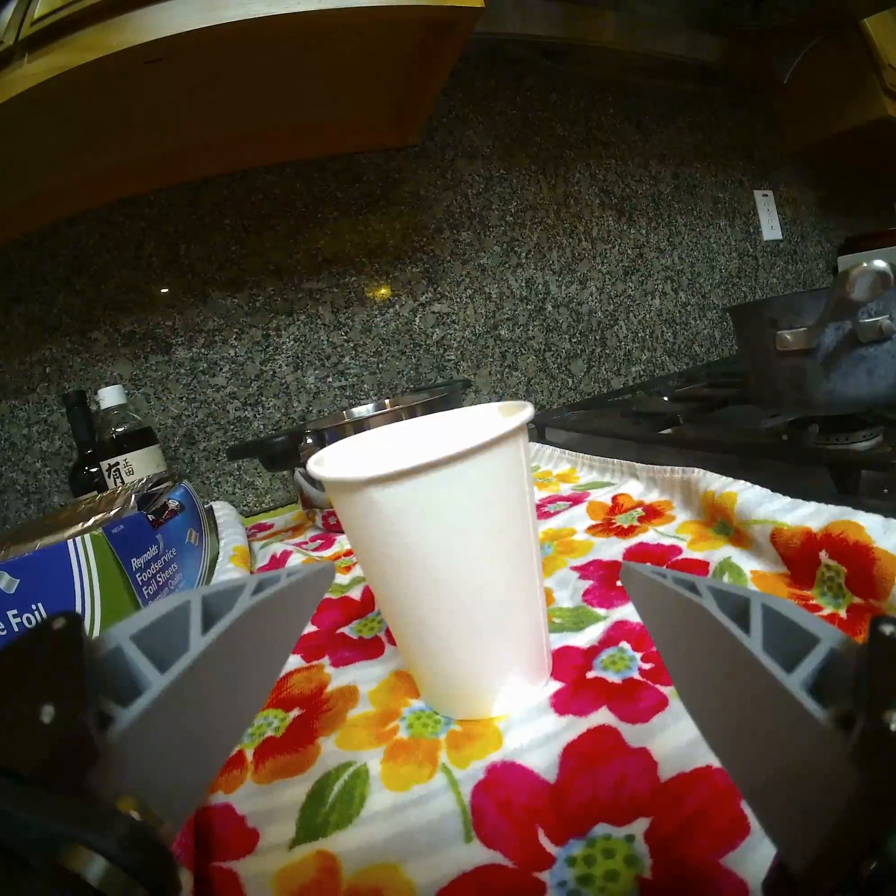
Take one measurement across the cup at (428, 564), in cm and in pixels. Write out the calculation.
Actual span: about 12.6 cm
Opposite edges: (419, 417), (439, 713)
Span in the image = sqrt((439 - 419)^2 + (713 - 417)^2) = 297 px
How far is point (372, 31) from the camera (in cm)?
35.1
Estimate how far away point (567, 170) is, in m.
0.685
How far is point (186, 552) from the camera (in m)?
0.299
